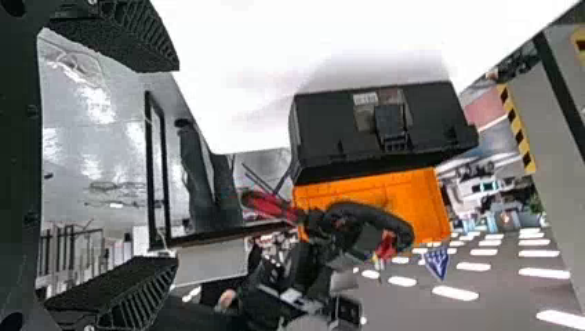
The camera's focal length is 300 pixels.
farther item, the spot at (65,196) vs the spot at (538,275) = spot at (538,275)
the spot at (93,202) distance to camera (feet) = 13.9
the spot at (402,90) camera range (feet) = 1.9
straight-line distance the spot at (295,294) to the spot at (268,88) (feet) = 1.1
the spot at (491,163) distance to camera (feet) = 22.9
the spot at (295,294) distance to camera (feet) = 1.3
